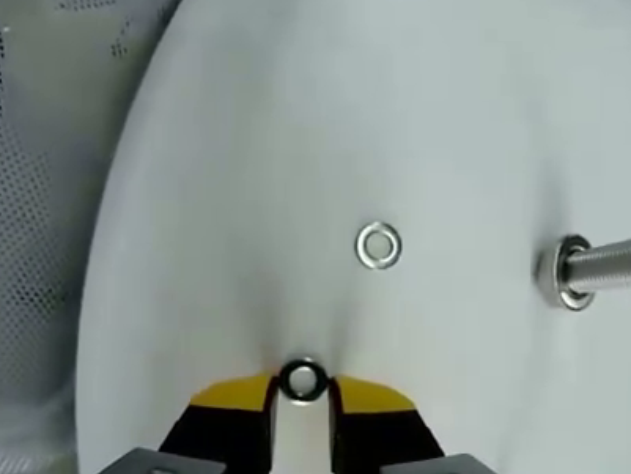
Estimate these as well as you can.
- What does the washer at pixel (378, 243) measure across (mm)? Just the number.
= 19
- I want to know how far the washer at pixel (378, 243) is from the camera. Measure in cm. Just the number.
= 13.2
